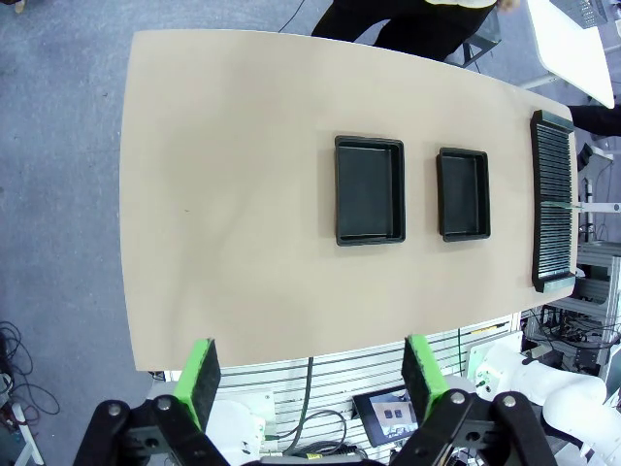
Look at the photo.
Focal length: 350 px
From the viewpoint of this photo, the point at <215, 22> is 1316 millimeters away.
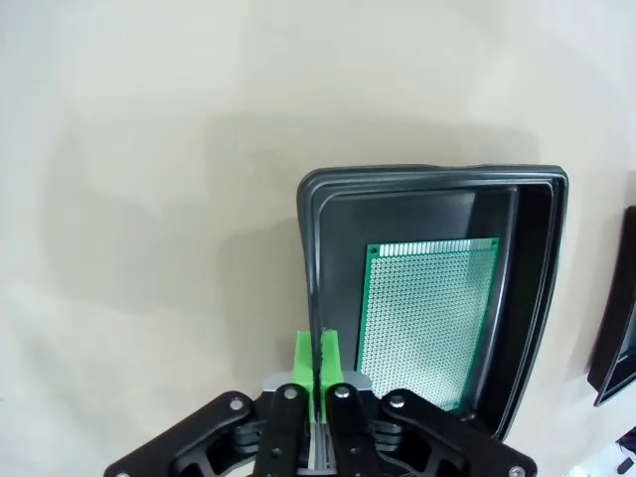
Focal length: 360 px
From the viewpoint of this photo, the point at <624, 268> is 211 millimeters away.
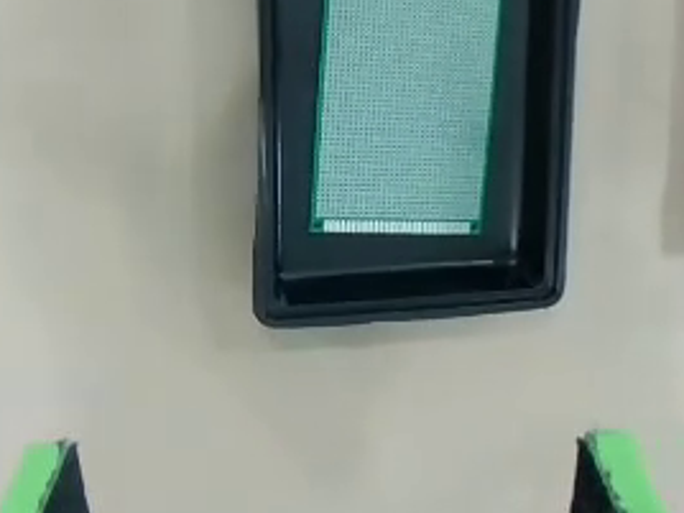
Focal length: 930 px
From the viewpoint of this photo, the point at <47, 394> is 412 millimeters away.
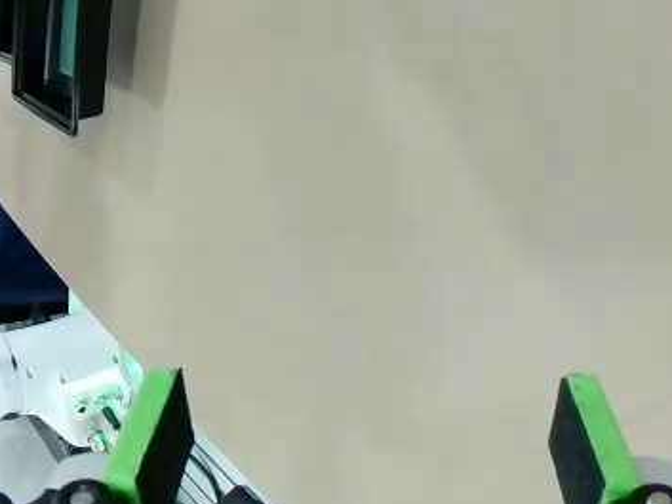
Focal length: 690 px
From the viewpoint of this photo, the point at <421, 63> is 299 millimeters away.
